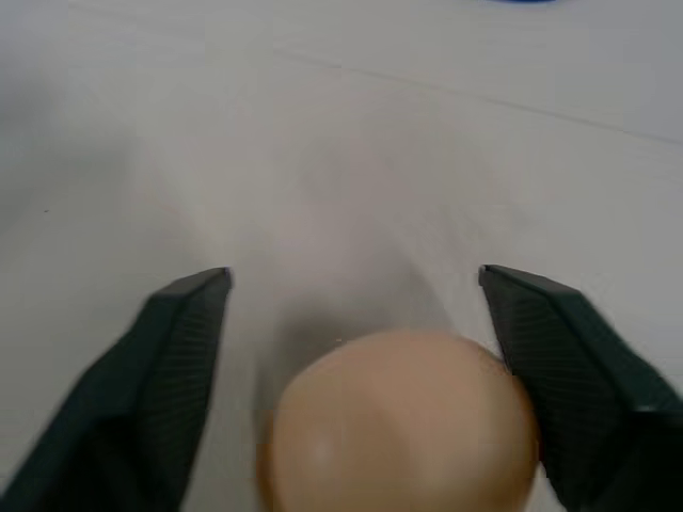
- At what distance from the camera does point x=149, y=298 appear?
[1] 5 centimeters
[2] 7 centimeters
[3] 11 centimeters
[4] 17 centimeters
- [2] 7 centimeters
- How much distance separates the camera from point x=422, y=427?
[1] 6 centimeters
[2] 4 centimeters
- [1] 6 centimeters
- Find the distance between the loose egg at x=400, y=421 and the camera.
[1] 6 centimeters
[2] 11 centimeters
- [1] 6 centimeters
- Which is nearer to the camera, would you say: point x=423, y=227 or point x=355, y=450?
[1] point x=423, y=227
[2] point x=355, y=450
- [2] point x=355, y=450
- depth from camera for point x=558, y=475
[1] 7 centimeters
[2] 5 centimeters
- [1] 7 centimeters
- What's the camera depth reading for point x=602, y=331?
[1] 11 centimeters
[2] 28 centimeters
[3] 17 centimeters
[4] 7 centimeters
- [4] 7 centimeters
